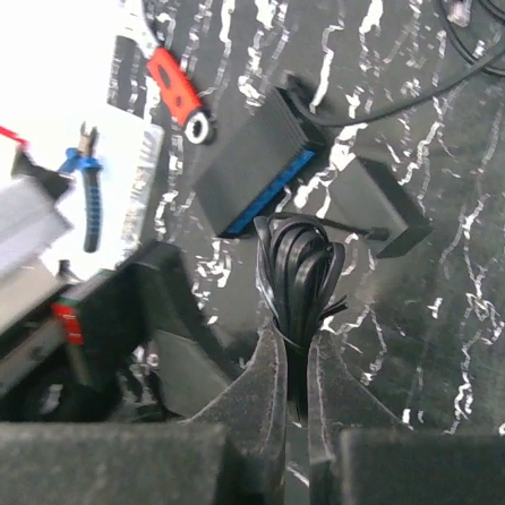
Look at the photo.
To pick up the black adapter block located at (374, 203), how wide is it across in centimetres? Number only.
3.2
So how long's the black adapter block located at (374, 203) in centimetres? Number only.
5.4
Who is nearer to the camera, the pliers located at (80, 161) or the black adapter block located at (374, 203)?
black adapter block
